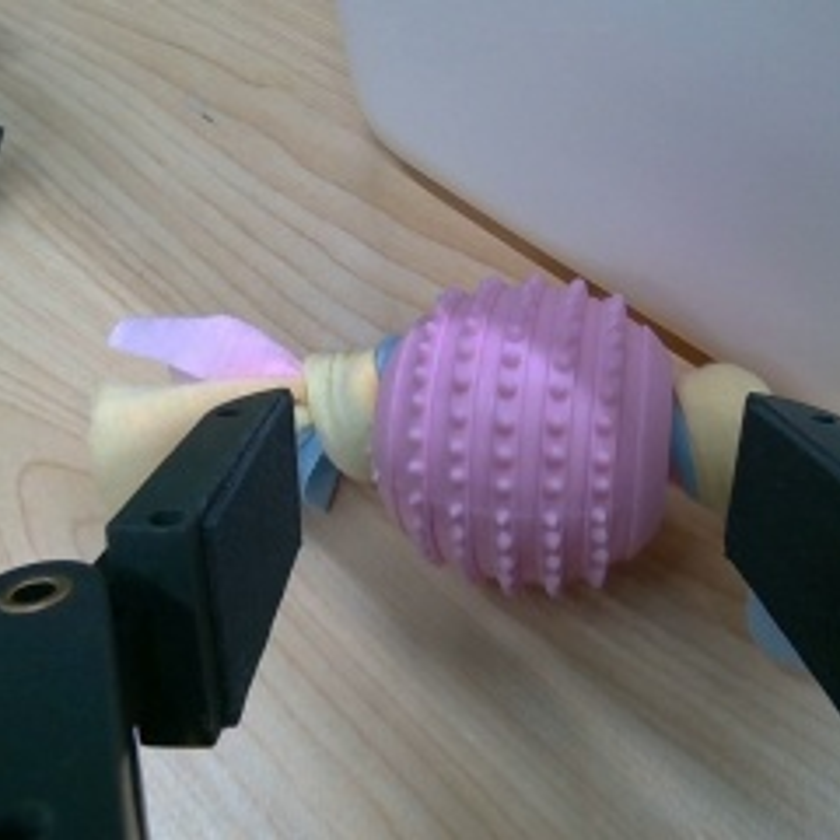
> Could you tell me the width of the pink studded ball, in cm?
Close to 4.2 cm.
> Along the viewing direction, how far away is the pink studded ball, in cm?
11.9 cm.
